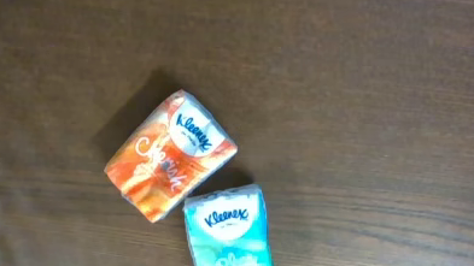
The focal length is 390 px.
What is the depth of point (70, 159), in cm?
28.3
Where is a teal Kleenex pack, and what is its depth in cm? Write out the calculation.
Pixel: (226, 217)
Edge pixels: (192, 254), (266, 241)
Apparent size = √((266 - 192)² + (254 - 241)²) = 75 px
Real size ≈ 5.0 cm
Depth = focal length · real size / apparent size = 390 · 5.0 / 75 = 26.0 cm
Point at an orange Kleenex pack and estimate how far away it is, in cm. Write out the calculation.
Pixel: (177, 148)
Edge pixels: (123, 195), (211, 117)
Apparent size = √((211 - 123)² + (195 - 117)²) = 118 px
Real size ≈ 7.8 cm
Depth = focal length · real size / apparent size = 390 · 7.8 / 118 = 25.8 cm
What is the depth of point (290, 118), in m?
0.266
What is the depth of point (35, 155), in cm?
28.5
